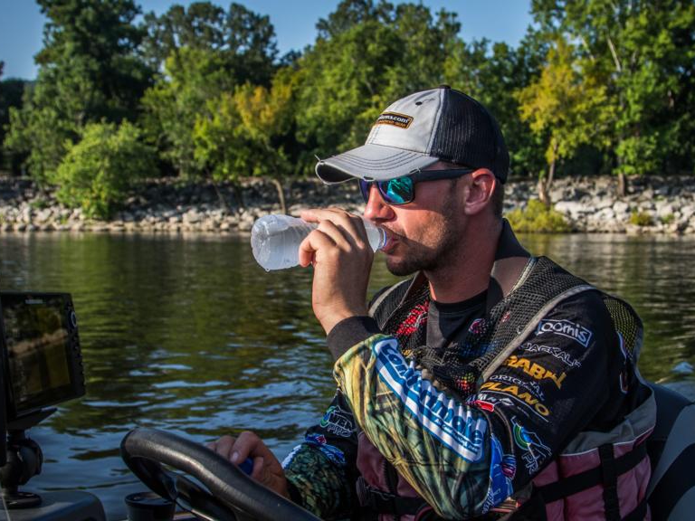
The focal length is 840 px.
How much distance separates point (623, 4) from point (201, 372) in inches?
1598

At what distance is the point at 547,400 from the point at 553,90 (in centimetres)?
4109

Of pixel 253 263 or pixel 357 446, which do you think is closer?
pixel 357 446

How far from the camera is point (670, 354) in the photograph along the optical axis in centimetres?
964

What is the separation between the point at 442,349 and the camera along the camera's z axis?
8.12 feet

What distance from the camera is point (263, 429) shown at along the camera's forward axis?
697 centimetres

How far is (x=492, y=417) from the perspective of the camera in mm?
1880

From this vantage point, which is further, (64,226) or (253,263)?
(64,226)

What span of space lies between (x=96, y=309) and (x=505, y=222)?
1230 centimetres

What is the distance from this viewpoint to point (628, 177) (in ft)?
156

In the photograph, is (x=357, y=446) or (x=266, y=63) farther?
(x=266, y=63)

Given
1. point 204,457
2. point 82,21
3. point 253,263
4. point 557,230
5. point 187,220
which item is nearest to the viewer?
point 204,457

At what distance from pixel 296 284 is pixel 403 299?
1549cm

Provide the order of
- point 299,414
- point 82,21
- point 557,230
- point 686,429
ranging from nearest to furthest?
point 686,429 < point 299,414 < point 557,230 < point 82,21

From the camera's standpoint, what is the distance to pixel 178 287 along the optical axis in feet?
56.6

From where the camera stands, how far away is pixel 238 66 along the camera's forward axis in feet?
193

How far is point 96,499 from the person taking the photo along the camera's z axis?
1740 millimetres

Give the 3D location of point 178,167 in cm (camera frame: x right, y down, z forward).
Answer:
(-1073, -590, 5319)

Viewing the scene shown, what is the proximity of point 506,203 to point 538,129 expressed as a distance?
13.6 feet

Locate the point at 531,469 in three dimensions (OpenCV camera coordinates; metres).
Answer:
(0.42, 0.48, 1.90)

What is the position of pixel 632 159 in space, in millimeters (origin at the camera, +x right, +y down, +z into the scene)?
(14540, -5155, 42672)

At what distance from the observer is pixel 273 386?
8471 mm

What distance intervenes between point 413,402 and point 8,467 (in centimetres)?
85
